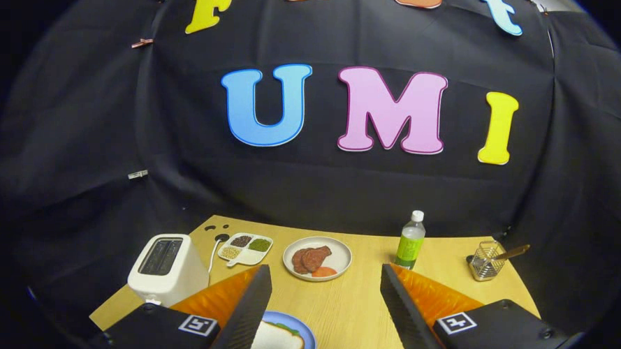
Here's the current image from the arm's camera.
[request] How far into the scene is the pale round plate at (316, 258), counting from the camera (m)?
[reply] 0.612 metres
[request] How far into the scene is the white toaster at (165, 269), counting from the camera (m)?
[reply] 0.359 metres
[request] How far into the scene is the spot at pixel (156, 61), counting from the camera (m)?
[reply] 0.762 metres
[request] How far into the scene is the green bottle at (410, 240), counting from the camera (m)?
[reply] 0.511 metres
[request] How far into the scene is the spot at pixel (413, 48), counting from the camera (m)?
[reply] 0.564 metres
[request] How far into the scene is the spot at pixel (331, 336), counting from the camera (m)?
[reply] 0.363 metres
